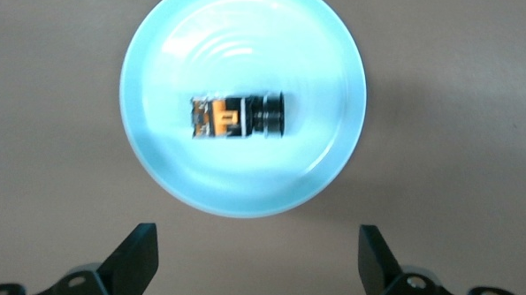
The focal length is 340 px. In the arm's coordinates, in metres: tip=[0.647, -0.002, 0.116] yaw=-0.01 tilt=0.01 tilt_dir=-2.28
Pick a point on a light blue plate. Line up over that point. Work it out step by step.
Light blue plate: pixel (234, 33)
Going straight down, the gripper lands at: (268, 177)
Gap right in the picture ≈ -0.022 m
Gap up in the picture ≈ 0.115 m
Picture right, in the arm's axes = (cos(yaw), sin(yaw)) = (cos(-0.01), sin(-0.01)) = (1.000, -0.010)
Picture up, in the arm's axes = (-sin(yaw), cos(yaw)) = (0.010, 1.000)
Move = gap right × picture right + gap up × picture up = -0.022 × (1.000, -0.010) + 0.115 × (0.010, 1.000) = (-0.021, 0.115) m
Goal = tip + move = (0.647, -0.002) + (-0.021, 0.115) = (0.626, 0.113) m
Distance to move = √((-0.021)² + 0.115²) = 0.117 m
Lined up before moving (within 0.02 m)? 0.117 ≥ 0.02, so no
